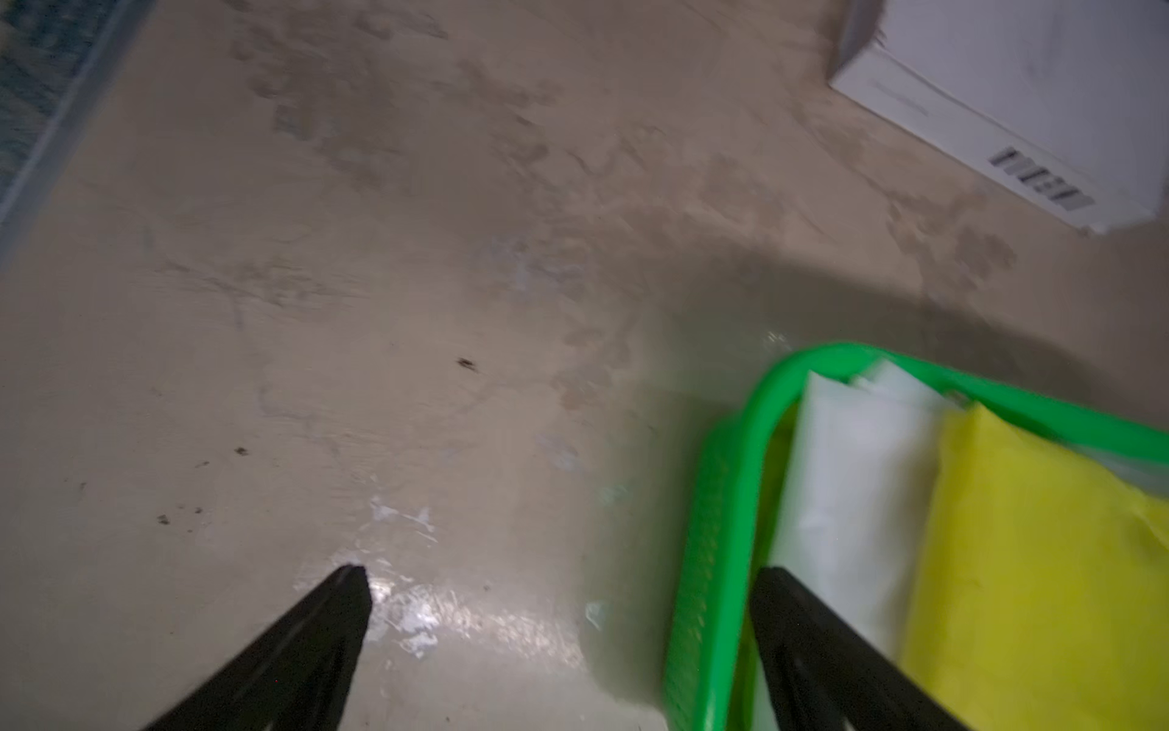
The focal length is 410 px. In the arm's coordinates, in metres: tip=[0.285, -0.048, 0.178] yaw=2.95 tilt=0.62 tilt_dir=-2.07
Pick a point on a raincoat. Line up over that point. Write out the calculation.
Raincoat: at (1044, 569)
Going straight down, the gripper lands at: (517, 476)
Offset right in the image: about 0.213 m
Offset up in the image: about -0.025 m
Image right, in the arm's axes = (cos(yaw), sin(yaw)) = (cos(2.95), sin(2.95)) = (-0.982, 0.190)
Image up, in the arm's axes = (-sin(yaw), cos(yaw)) = (-0.190, -0.982)
Move = offset right * image right + offset up * image up = 0.213 * (-0.982, 0.190) + (-0.025) * (-0.190, -0.982) = (-0.204, 0.065) m
Goal = tip + move = (0.285, -0.048) + (-0.204, 0.065) = (0.081, 0.017) m
Length of the move = sqrt((-0.204)^2 + 0.065^2) = 0.214 m
Already lined up (within 0.02 m)? 0.214 >= 0.02, so no
